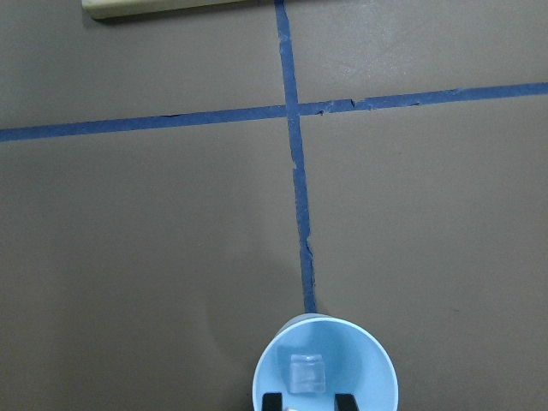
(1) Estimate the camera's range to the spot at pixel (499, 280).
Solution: ~299 mm.
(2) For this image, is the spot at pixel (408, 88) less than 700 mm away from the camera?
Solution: Yep.
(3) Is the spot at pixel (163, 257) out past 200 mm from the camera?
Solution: Yep.
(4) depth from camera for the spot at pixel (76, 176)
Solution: ~311 mm.
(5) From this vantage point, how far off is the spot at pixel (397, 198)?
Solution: ~307 mm.
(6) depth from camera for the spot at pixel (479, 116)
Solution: ~314 mm.
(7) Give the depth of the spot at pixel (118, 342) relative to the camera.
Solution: ~296 mm.
